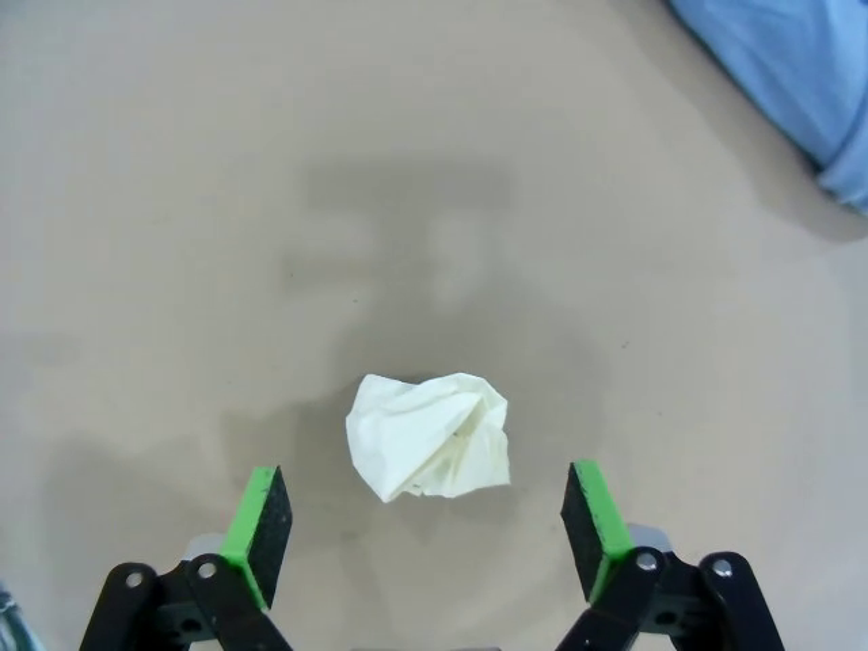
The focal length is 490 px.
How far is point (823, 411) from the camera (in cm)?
21.0
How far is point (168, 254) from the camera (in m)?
0.172
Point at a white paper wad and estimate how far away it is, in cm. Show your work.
Pixel: (429, 437)
Edges: (348, 439), (504, 433)
Size in the image = √((504 − 348)² + (439 − 433)²) = 156 px
Physical size ≈ 5.6 cm
Depth = focal length × physical size / size in the image = 490 × 5.6 / 156 = 17.6 cm
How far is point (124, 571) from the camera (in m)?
0.080
